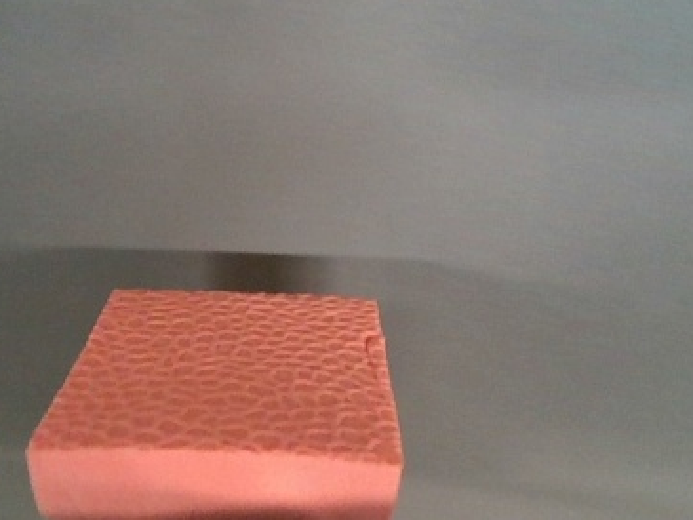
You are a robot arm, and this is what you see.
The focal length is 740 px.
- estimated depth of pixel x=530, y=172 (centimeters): 18.7
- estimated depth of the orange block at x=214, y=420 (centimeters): 11.7
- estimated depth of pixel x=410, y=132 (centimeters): 18.2
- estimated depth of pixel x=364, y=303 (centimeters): 16.1
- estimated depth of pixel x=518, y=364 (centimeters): 21.1
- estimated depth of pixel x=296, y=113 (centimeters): 17.9
